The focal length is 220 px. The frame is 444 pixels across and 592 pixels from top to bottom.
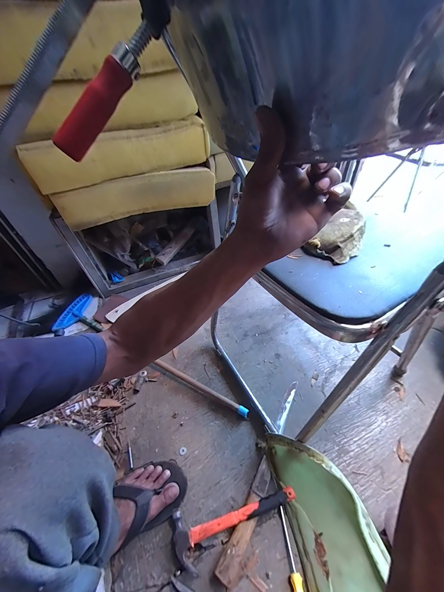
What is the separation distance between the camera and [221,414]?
0.621 metres

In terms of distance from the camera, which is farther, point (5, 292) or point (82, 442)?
point (5, 292)

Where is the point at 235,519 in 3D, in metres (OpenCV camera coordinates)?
(0.027, 0.457, 0.448)

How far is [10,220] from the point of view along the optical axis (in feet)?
2.614

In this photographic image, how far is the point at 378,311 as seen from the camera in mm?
301

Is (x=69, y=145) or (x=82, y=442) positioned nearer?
(x=69, y=145)

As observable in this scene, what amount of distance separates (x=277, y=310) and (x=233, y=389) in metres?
0.363

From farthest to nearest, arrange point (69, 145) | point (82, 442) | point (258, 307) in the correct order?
point (258, 307)
point (82, 442)
point (69, 145)

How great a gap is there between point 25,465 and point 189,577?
466 millimetres

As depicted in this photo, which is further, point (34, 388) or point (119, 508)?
point (119, 508)

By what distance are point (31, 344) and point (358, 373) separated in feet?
1.362

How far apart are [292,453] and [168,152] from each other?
0.910m

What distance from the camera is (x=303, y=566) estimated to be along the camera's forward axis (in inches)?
16.28

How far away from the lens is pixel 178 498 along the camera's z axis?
49.7cm

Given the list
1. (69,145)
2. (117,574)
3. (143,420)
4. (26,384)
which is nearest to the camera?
(69,145)

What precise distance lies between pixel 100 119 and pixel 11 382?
0.777ft

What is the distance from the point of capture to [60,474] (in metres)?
0.205

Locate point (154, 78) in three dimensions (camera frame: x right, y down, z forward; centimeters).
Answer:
(-18.7, -60.1, 60.5)

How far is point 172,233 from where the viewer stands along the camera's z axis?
1101mm

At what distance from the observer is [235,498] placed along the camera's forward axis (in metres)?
0.493

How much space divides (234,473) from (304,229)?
579 mm

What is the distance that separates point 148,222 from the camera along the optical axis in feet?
3.373

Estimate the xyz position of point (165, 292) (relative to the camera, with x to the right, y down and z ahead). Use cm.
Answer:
(-7.7, -0.5, 29.6)
